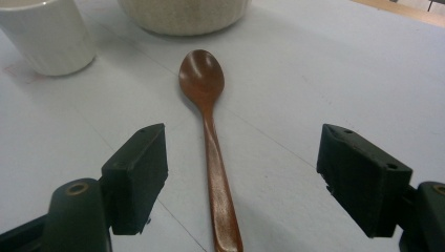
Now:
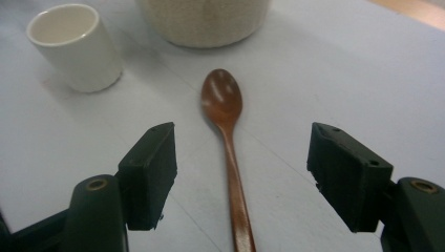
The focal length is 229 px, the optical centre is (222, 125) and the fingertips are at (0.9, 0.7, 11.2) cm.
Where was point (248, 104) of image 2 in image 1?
[231, 85]
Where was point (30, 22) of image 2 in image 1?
out of view
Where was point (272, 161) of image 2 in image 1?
[258, 139]
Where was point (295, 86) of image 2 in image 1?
[281, 69]
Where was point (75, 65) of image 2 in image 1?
[36, 38]
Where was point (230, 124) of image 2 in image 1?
[209, 102]
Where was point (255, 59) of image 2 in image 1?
[238, 45]
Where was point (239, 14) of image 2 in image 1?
[221, 3]
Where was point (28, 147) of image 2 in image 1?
out of view
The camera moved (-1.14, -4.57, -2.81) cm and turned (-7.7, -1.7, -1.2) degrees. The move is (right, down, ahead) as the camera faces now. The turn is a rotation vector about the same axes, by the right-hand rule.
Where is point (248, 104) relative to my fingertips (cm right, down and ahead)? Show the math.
In image 1: (231, 85)
Lens distortion: small
With the camera's turn undone = (231, 85) rotated by (7.7, 1.7, 1.2) degrees = (239, 53)
Disparity in y = 53 − 104 = -51 px
Pixels from centre = 53 − 125 = -72 px
Depth = (focal length × move down − pixels from centre × move ahead) / disparity = (229 × (-4.57) − (-72) × (-2.81)) / (-51) = (-1046.53 − 202.32) / (-51) = -1248.85 / (-51) = 24.5 cm
Right of the camera = (x − centre x) × depth / focal length = (248 − 222) × 24.5 / 229 = 2.8 cm
Down from the camera = (y − centre y) × depth / focal length = (104 − 125) × 24.5 / 229 = -2.2 cm
Offset = (right, down, depth) − fingertips = (2.8, -2.2, 24.5) − (0.9, 0.7, 11.2) = (1.9, -2.9, 13.3) cm
Between the fingers? no
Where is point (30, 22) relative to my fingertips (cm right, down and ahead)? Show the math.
In image 1: out of view, so can't triangulate
Estimated depth ≈ 20.8 cm
Right of the camera ≈ -17.5 cm
Down from the camera ≈ -9.5 cm
Offset = (right, down, depth) − fingertips = (-17.5, -9.5, 20.8) − (0.9, 0.7, 11.2) = (-18.4, -10.2, 9.6) cm
Between the fingers? no
